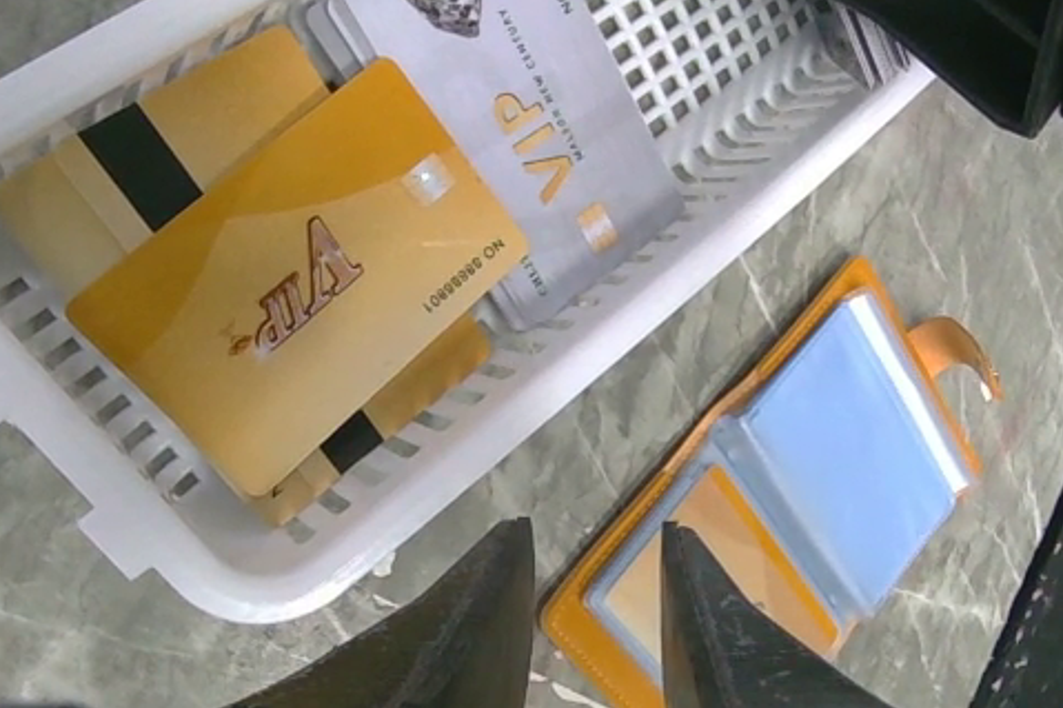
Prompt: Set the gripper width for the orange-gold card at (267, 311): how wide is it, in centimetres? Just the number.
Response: 5

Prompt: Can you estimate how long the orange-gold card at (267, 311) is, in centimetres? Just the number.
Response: 8

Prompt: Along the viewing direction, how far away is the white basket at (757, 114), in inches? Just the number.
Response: 11

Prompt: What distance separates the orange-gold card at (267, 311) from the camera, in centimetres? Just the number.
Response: 20

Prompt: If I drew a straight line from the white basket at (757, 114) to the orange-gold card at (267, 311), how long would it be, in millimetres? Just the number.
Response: 160

